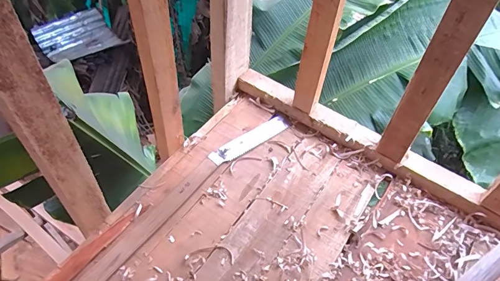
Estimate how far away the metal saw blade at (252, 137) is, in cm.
75.2
